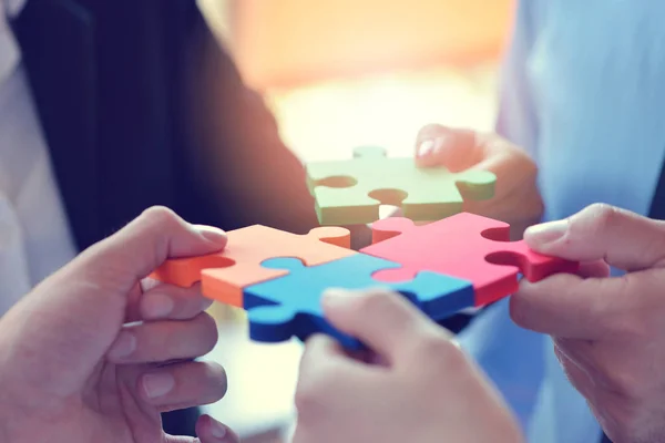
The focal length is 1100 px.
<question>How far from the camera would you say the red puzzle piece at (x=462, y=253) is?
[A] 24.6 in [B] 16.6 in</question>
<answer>[B]</answer>
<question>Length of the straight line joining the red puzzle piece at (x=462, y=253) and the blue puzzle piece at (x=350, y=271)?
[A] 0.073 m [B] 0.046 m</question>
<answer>[B]</answer>
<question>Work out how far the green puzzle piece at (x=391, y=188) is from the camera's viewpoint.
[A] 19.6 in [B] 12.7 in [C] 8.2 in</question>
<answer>[A]</answer>
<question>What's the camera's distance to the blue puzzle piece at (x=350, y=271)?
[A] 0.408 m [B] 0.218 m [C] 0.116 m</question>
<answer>[A]</answer>
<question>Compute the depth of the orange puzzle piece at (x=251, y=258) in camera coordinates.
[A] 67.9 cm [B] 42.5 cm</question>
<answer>[B]</answer>
